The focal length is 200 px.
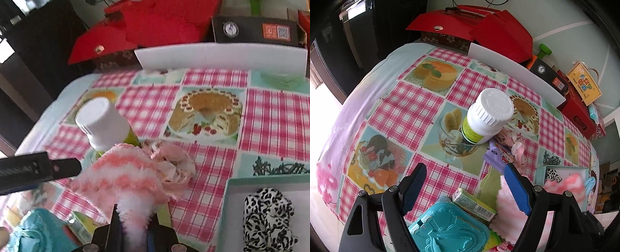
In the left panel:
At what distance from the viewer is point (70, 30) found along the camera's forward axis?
27.23 inches

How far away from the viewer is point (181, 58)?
45.1 cm

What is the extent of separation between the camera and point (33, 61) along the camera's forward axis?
0.600m

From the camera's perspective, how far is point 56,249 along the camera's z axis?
0.143 m

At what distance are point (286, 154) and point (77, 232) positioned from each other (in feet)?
0.892

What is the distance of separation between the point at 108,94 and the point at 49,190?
24.2 centimetres

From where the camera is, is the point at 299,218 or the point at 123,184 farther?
the point at 299,218

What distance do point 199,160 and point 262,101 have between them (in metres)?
0.143

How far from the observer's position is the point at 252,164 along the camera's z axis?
22.9cm

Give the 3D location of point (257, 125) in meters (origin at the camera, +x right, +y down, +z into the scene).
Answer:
(0.148, -0.006, 0.264)

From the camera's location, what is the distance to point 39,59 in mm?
615

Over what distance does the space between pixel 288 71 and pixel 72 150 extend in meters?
0.461

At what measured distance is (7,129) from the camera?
622mm

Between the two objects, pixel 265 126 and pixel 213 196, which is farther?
pixel 265 126

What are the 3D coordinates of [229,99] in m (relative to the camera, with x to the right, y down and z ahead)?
(0.122, -0.046, 0.313)

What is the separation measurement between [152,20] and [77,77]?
443 mm

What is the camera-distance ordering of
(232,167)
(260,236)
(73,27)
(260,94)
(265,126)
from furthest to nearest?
(73,27) > (260,94) > (265,126) > (232,167) > (260,236)

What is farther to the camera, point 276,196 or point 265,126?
point 265,126

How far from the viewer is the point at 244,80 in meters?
0.329

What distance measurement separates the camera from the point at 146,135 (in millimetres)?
325

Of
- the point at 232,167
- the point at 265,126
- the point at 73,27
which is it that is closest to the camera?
the point at 232,167

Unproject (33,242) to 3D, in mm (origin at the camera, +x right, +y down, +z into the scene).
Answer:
(-120, 113, 149)
